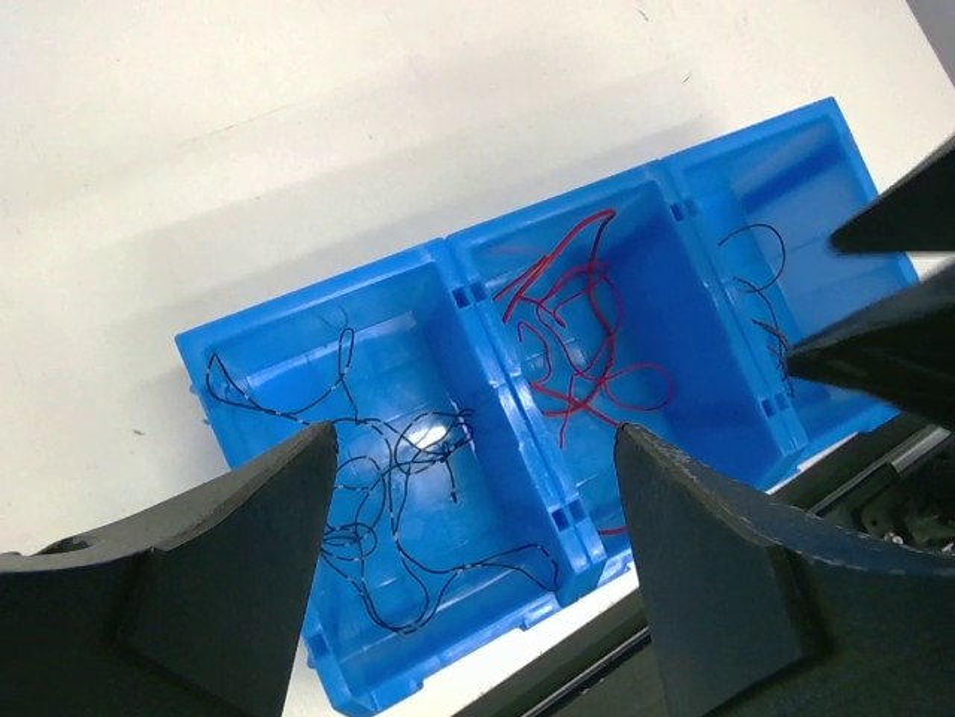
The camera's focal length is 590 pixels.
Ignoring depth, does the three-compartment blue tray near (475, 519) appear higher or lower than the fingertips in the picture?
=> Lower.
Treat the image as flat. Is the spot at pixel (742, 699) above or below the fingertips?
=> Below.
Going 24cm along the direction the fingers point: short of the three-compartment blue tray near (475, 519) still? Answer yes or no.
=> No.
